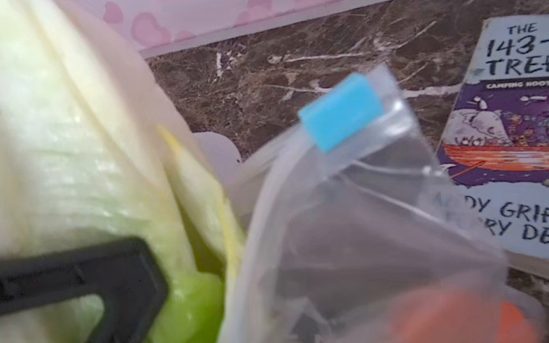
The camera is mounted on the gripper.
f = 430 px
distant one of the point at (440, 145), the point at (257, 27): The point at (257, 27)
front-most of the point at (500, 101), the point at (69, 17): The point at (69, 17)
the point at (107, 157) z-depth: 0.087 m
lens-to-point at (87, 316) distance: 0.088 m
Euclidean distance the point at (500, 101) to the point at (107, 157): 0.372 m
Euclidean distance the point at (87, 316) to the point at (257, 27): 0.503 m
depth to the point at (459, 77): 0.443 m
